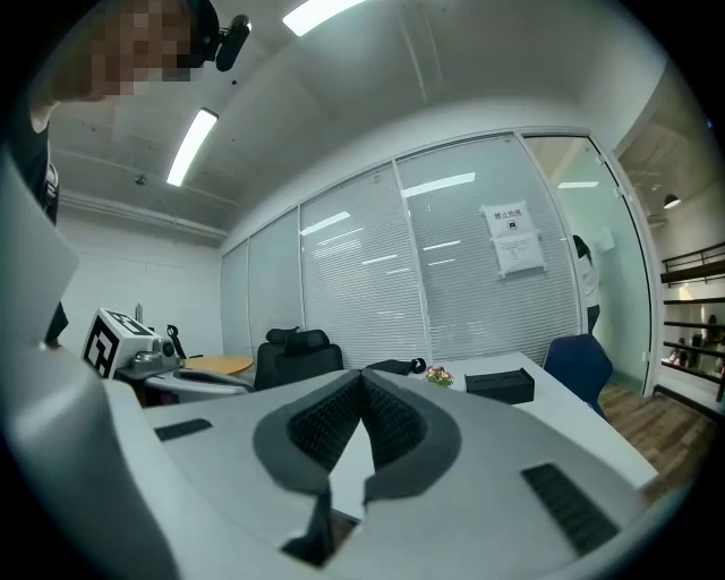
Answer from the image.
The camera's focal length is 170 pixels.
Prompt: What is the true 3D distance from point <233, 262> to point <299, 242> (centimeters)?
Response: Approximately 159.1 cm

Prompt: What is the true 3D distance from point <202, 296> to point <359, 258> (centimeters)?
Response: Approximately 292.3 cm

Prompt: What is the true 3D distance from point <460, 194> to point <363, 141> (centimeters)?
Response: Approximately 113.7 cm

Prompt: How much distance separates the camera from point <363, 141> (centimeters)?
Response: Approximately 141.1 cm

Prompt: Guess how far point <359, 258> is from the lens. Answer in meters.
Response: Approximately 1.339 m

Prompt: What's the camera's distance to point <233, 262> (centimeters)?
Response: Approximately 236.0 cm

